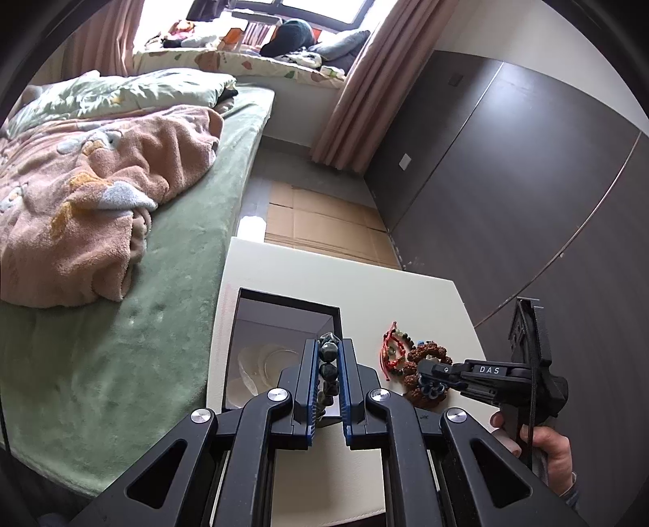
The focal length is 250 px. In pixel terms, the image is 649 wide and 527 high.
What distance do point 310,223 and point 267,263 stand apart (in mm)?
876

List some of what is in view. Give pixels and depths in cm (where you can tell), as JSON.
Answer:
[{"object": "dark stone bead bracelet", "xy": [327, 367]}, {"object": "open black box", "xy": [284, 300], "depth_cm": 24.1}]

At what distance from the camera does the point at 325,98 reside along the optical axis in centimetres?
130.9

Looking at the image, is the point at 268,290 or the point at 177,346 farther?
the point at 268,290

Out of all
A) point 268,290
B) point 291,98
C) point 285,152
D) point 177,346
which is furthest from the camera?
point 285,152

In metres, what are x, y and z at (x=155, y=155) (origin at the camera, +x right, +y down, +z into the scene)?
(-0.284, -0.210, 0.304)

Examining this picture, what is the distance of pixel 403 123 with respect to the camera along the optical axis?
1324 millimetres

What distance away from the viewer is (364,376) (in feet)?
0.301

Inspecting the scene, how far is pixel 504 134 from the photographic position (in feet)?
2.127

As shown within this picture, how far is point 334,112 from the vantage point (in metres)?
1.260

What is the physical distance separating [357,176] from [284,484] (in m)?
1.888

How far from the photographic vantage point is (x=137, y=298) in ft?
0.729

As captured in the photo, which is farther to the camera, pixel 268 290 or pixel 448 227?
pixel 448 227

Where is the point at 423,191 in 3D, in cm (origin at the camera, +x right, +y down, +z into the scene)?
(48.4, -45.2, 112.0)

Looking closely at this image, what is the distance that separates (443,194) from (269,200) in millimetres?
832

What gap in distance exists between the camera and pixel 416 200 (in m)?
1.167

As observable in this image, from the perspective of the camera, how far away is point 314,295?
0.330m

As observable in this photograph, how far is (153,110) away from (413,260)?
1.198m
